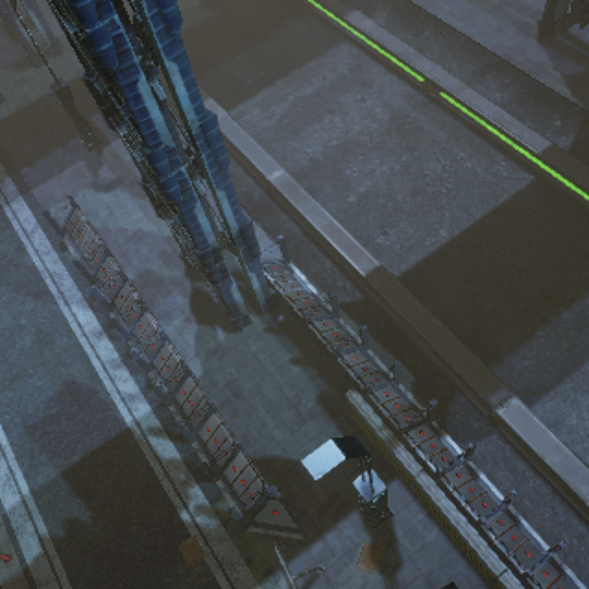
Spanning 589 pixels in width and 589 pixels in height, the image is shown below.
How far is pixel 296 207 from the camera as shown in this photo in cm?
1828

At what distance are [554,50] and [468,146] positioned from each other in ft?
13.8

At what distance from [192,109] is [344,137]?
11.2 metres

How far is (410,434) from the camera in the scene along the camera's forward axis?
514 inches

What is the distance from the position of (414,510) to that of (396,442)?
1578mm

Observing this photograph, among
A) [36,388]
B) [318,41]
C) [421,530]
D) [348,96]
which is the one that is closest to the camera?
[421,530]

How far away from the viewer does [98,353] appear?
1617cm

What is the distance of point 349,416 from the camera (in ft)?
46.6

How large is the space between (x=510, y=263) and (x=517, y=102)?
6.08 m

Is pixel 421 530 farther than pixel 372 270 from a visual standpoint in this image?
No

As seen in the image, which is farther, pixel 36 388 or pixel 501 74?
pixel 501 74

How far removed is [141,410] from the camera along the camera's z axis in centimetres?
1509

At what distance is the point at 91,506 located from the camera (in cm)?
1397

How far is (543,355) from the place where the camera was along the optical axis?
15.4 metres

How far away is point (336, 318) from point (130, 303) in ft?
18.6

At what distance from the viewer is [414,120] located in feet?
67.1

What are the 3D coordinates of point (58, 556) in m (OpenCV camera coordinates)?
(-5.50, 6.11, 13.47)

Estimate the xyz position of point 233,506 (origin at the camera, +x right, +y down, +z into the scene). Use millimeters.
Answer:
(-1278, 4461, 12207)

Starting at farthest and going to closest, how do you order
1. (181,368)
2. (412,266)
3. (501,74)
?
1. (501,74)
2. (412,266)
3. (181,368)

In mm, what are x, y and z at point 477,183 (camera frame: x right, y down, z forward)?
(5705, -3432, 18640)

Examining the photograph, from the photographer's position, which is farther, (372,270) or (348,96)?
(348,96)

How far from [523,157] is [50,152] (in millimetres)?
15799

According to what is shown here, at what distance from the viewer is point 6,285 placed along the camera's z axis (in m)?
17.9
